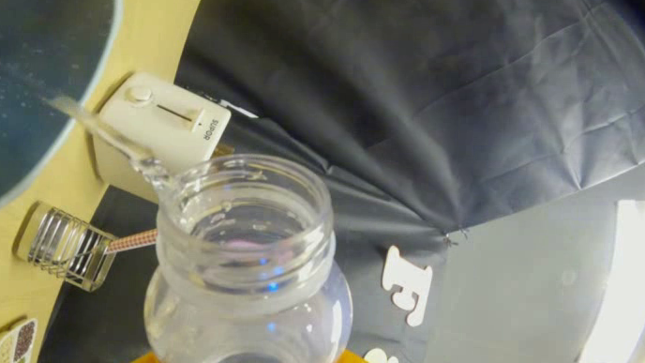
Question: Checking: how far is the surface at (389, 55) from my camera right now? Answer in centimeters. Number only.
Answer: 82.2

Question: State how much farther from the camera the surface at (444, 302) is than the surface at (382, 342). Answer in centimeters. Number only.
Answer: 22.3

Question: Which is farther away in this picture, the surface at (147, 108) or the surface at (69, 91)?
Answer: surface at (147, 108)

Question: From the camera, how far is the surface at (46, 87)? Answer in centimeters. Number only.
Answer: 6.2

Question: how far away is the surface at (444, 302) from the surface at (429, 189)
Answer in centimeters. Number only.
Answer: 55.0

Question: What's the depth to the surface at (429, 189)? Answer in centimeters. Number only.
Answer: 118.7

